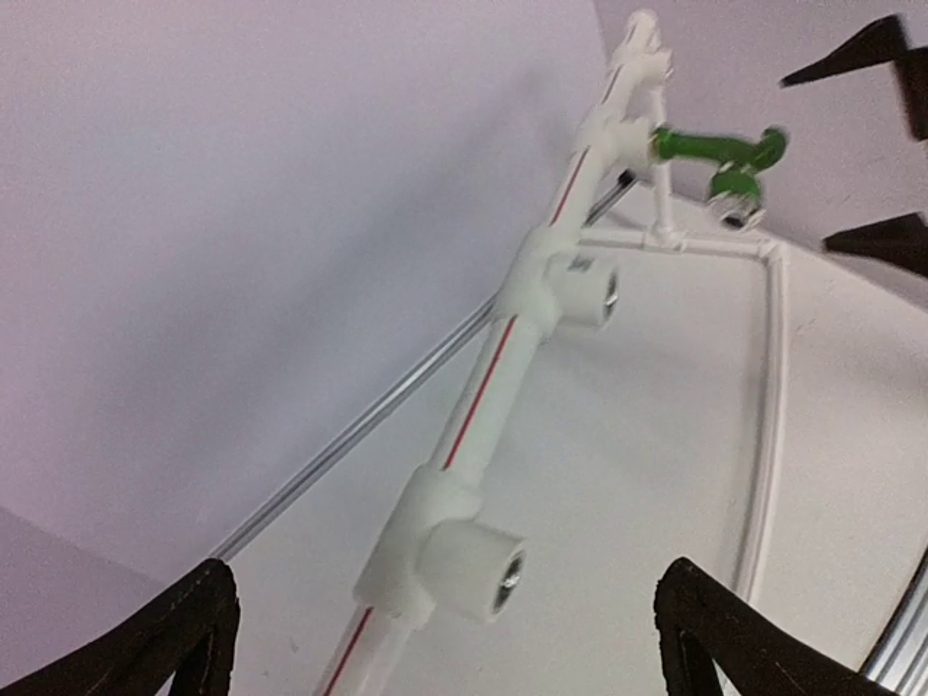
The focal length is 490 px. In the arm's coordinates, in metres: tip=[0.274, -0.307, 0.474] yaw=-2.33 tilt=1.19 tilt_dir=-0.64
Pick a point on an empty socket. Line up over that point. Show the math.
Empty socket: at (471, 573)
Where the gripper would land: (585, 673)
Offset right in the picture ≈ -0.017 m
Offset up in the picture ≈ 0.024 m
Picture right, in the arm's axes = (cos(yaw), sin(yaw)) = (cos(-2.33), sin(-2.33)) = (-0.688, -0.725)
Picture up, in the arm's axes = (-sin(yaw), cos(yaw)) = (0.725, -0.688)
Move = offset right × picture right + offset up × picture up = -0.017 × (-0.688, -0.725) + 0.024 × (0.725, -0.688) = (0.029, -0.004) m
Target = tip + move = (0.274, -0.307) + (0.029, -0.004) = (0.303, -0.311) m
Distance to move = √(0.029² + (-0.004)²) = 0.029 m
Lined up before the move (within 0.02 m)? 0.029 ≥ 0.02, so no
